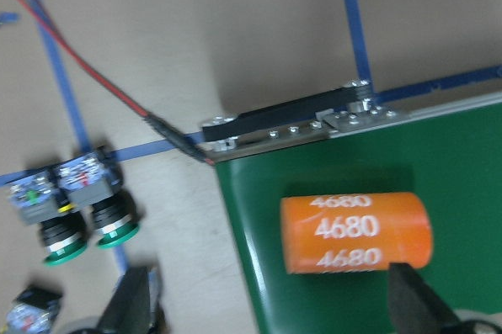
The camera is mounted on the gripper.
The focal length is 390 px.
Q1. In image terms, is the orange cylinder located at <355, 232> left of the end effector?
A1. no

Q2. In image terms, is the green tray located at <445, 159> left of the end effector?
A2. no

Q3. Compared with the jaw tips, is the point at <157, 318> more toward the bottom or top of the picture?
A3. bottom

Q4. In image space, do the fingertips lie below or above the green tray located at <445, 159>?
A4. below

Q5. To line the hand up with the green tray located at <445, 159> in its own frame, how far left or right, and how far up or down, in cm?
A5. right: 12.4 / up: 3.0

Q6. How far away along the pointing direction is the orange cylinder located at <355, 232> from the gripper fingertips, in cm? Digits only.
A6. 7.5

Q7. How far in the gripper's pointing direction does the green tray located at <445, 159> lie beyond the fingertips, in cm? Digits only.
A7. 9.9

